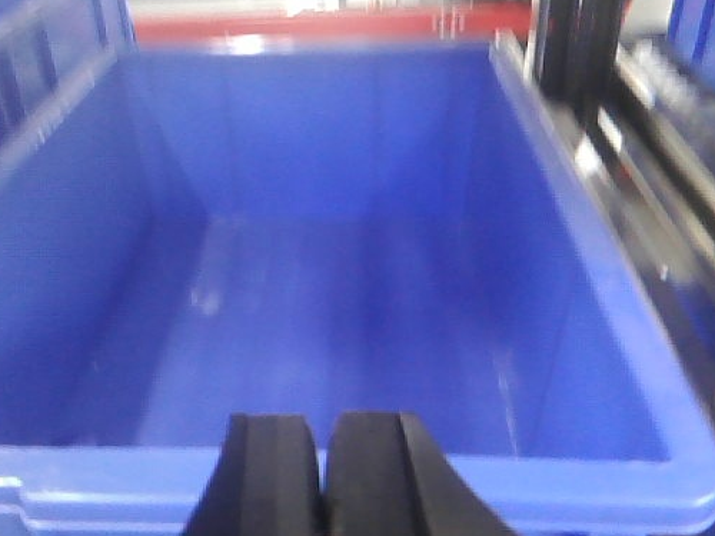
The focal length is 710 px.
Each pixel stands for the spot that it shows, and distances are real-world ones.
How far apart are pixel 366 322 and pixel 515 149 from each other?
0.18m

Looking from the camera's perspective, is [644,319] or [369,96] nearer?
[644,319]

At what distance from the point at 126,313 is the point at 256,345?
11.9 cm

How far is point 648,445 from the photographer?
0.887 ft

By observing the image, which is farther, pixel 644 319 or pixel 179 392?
pixel 179 392

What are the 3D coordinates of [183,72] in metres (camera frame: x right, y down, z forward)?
(-0.155, -0.175, 0.628)

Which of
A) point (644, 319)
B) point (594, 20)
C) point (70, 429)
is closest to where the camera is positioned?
point (644, 319)

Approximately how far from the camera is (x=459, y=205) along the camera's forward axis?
688 mm

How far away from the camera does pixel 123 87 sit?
2.050 feet

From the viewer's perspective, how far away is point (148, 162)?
665 millimetres

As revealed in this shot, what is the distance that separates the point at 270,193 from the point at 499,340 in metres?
0.28

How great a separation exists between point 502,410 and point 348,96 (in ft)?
1.03

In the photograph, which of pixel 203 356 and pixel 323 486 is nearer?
pixel 323 486

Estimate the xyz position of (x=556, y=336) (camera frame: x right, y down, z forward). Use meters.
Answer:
(0.108, 0.037, 0.390)

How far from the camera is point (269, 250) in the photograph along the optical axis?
0.65 m

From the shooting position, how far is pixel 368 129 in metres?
0.65

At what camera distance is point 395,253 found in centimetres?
64.7

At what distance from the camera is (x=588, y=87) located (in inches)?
38.31

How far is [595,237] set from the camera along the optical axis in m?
0.37

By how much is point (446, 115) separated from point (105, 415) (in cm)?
38.7

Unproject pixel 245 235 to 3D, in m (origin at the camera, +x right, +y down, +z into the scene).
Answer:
(-0.108, -0.032, 0.676)

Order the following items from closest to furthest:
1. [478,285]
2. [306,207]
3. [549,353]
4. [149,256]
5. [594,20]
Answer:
[549,353], [478,285], [149,256], [306,207], [594,20]

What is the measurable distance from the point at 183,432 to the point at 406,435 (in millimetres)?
398
